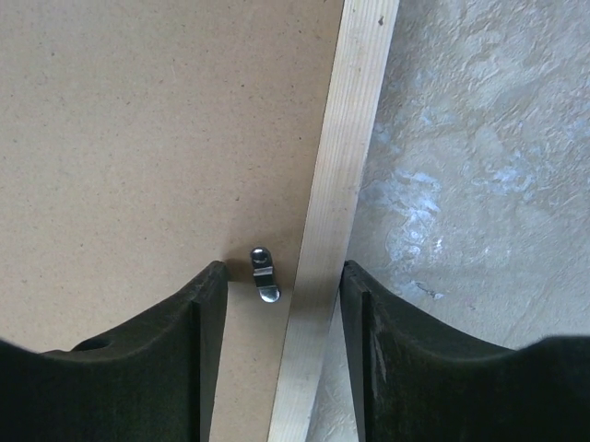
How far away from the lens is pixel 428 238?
14.8 cm

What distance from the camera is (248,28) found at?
13.3 cm

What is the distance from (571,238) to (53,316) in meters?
0.209

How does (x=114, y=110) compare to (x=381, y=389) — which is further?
(x=114, y=110)

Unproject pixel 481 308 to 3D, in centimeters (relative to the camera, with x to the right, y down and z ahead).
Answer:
(7.2, 3.4, 15.4)

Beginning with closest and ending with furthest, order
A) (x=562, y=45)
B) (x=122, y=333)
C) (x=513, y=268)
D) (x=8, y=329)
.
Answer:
1. (x=122, y=333)
2. (x=562, y=45)
3. (x=513, y=268)
4. (x=8, y=329)

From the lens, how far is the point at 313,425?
17.9 cm

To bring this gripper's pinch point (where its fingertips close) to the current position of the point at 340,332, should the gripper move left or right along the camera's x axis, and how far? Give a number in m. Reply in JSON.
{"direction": "right", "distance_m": 0.023}

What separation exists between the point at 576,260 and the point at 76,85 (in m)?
0.190

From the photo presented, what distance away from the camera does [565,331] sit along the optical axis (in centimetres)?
15.4

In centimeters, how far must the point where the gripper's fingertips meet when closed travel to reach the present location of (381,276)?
3.8

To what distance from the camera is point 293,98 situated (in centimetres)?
13.7

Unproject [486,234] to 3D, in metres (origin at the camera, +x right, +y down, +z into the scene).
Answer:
(0.069, 0.005, 0.145)

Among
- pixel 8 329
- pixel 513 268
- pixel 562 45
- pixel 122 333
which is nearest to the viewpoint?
pixel 122 333

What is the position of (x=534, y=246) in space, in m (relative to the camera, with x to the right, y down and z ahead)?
(0.086, 0.009, 0.145)

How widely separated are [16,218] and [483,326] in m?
0.192

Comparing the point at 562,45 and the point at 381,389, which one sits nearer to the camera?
the point at 381,389

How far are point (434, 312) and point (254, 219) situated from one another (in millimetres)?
79

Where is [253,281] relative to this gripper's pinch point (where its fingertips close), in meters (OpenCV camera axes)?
(-0.012, 0.006, 0.008)

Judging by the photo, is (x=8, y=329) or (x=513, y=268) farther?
(x=8, y=329)

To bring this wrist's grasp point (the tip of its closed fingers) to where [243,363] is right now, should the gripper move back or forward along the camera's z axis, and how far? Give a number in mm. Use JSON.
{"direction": "forward", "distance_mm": 21}

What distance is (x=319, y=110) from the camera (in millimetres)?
138

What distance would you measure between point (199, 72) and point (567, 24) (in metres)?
0.117

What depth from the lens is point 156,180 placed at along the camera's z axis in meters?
0.148

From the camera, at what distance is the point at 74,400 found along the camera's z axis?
47 millimetres

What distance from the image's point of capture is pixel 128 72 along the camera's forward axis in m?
0.138

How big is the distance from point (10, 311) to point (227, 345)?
0.323 feet
